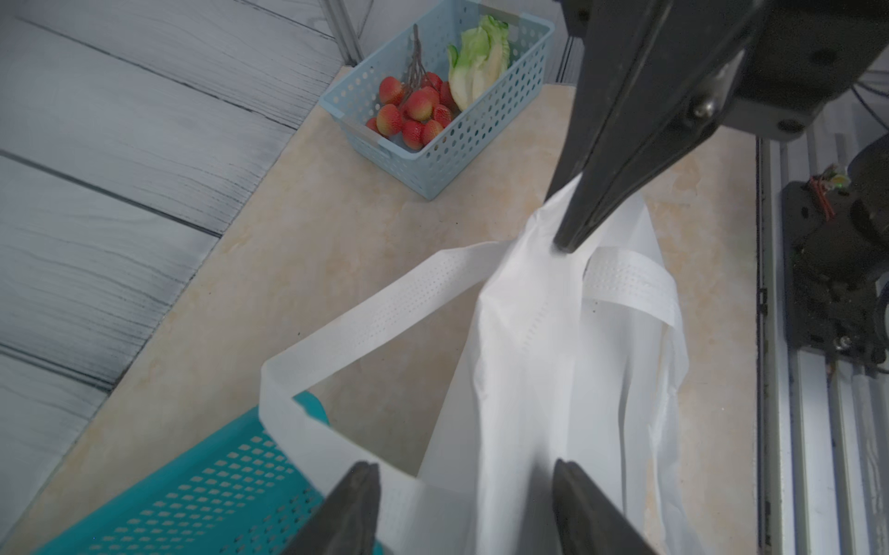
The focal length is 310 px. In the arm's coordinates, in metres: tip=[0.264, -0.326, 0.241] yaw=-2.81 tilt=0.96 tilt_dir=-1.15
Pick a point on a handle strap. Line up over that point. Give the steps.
Handle strap: at (385, 307)
Going straight down, the gripper lands at: (485, 467)
Error right in the image ≈ -0.037 m
Error up in the image ≈ 0.065 m
Image right, in the arm's axes = (cos(yaw), sin(yaw)) = (cos(-2.81), sin(-2.81)) = (-0.946, -0.326)
Image up, in the arm's axes = (-sin(yaw), cos(yaw)) = (0.326, -0.946)
Move = error right × image right + error up × image up = -0.037 × (-0.946, -0.326) + 0.065 × (0.326, -0.946) = (0.056, -0.049) m
New position = tip + move = (0.264, -0.326) + (0.056, -0.049) = (0.320, -0.375) m
Length of the move = √(0.056² + (-0.049)²) = 0.074 m
Lined up before moving (within 0.02 m)? 0.074 ≥ 0.02, so no
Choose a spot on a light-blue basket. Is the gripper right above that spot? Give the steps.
Light-blue basket: at (452, 153)
Going straight down, the gripper lands at: (485, 467)
Error right in the image ≈ -0.024 m
Error up in the image ≈ 0.347 m
Image right, in the arm's axes = (cos(yaw), sin(yaw)) = (cos(-2.81), sin(-2.81)) = (-0.946, -0.326)
Image up, in the arm's axes = (-sin(yaw), cos(yaw)) = (0.326, -0.946)
Move = error right × image right + error up × image up = -0.024 × (-0.946, -0.326) + 0.347 × (0.326, -0.946) = (0.136, -0.320) m
New position = tip + move = (0.264, -0.326) + (0.136, -0.320) = (0.400, -0.646) m
Length of the move = √(0.136² + (-0.320)²) = 0.348 m
Lined up (within 0.02 m)? 0.348 ≥ 0.02, so no
